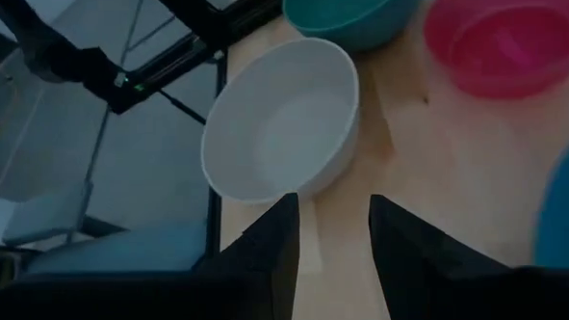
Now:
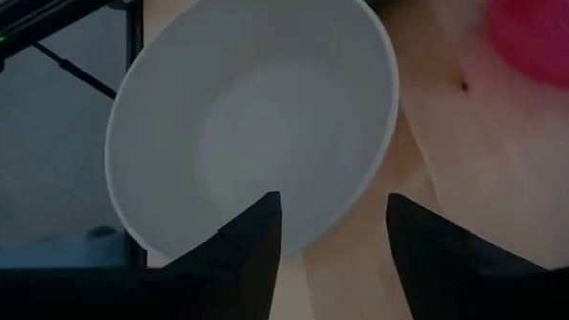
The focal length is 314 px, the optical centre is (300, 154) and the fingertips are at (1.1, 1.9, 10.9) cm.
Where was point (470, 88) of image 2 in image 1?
[429, 102]
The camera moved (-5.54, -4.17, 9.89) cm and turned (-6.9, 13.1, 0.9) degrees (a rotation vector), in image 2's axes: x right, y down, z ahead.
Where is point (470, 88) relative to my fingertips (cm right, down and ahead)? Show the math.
In image 1: (429, 102)
Lens distortion: small
Corrected for the turn = (429, 102) rotated by (6.9, -13.1, -0.9) degrees = (352, 65)
Disparity in x = 352 - 470 = -118 px
Pixels from centre = 352 - 300 = 52 px
Depth = (focal length * move right - pixels from centre * move ahead) / disparity = (314 * (-5.54) - 52 * 9.89) / (-118) = (-1739.56 - 514.28) / (-118) = -2253.84 / (-118) = 19.1 cm
Right of the camera = (x - centre x) * depth / focal length = (470 - 300) * 19.1 / 314 = 10.3 cm
Down from the camera = (y - centre y) * depth / focal length = (88 - 154) * 19.1 / 314 = -4.0 cm
From the fingertips = (right, down, depth) - fingertips = (10.3, -4.0, 19.1) - (1.1, 1.9, 10.9) = (9.2, -5.9, 8.2) cm
Between the fingers? no
